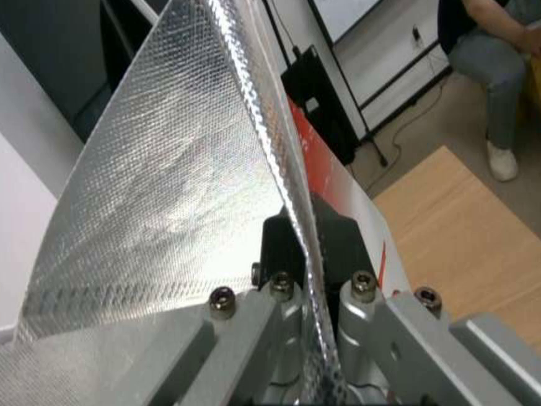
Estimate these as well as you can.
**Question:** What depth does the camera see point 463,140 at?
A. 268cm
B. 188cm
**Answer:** B

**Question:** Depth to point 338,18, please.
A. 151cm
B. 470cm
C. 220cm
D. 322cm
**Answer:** C

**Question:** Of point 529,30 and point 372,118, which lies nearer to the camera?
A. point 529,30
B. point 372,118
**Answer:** A

